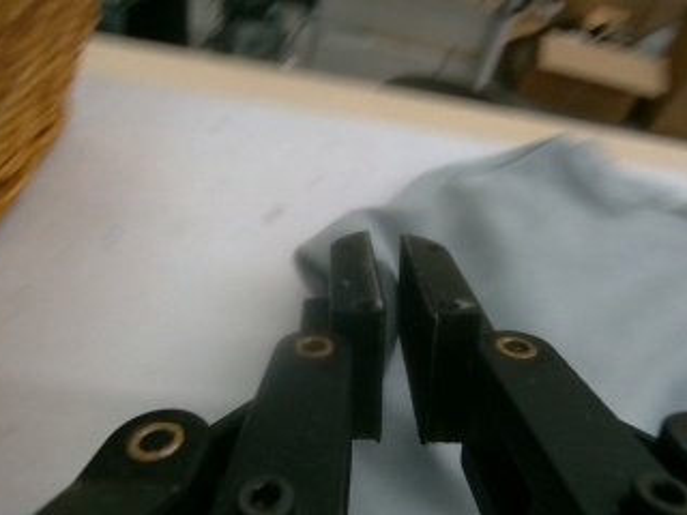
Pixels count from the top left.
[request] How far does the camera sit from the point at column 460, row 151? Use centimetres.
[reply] 25.9 centimetres.
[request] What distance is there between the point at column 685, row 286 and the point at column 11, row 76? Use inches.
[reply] 10.1 inches.
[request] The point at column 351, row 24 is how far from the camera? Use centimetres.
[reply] 152.5 centimetres.
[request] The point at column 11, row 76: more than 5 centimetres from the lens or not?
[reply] Yep.
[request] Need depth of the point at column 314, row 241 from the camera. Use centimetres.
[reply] 17.9 centimetres.
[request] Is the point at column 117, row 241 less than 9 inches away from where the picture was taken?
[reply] Yep.
